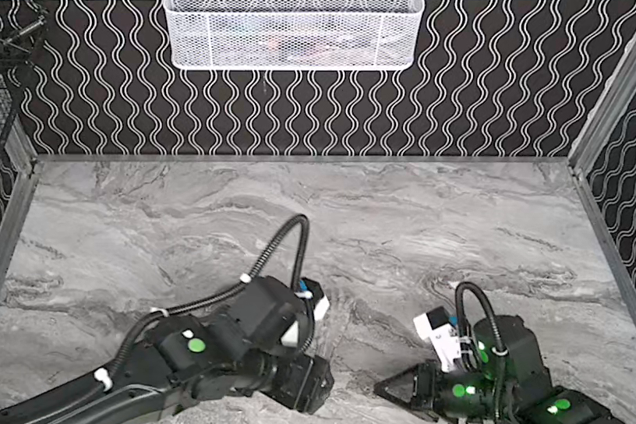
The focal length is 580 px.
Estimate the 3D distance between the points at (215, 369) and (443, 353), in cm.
35.0
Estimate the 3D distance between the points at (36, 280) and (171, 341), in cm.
58.0
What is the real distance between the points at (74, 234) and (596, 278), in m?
0.961
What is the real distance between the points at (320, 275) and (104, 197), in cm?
46.0
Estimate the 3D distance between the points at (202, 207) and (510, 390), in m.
0.676
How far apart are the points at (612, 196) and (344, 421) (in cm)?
71.0
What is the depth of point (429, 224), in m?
1.121
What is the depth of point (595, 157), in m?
1.220
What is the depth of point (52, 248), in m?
1.078
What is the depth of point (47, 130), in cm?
120.8
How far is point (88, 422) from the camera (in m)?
0.472
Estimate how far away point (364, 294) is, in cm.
102.1
